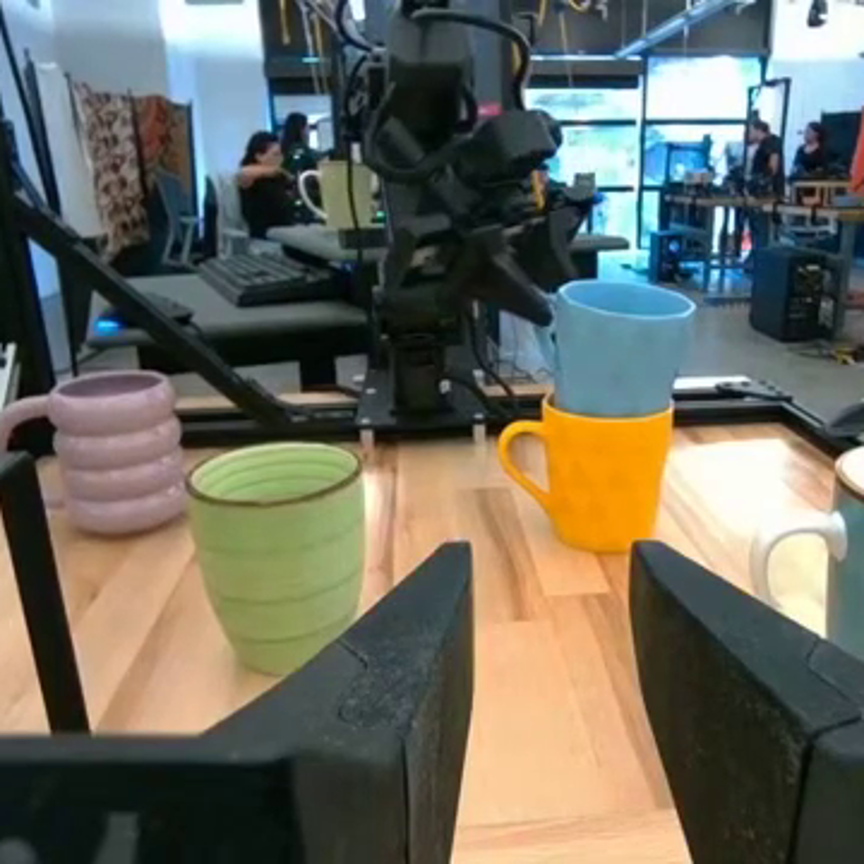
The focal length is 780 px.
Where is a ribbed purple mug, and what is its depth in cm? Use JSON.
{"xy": [111, 409], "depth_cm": 53.3}
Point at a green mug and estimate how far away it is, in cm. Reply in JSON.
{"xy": [308, 577], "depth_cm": 38.0}
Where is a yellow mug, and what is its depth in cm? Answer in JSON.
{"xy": [606, 452], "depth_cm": 50.6}
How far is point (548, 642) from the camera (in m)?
0.43
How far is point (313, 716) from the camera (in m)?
0.06
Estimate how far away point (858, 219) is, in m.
4.62
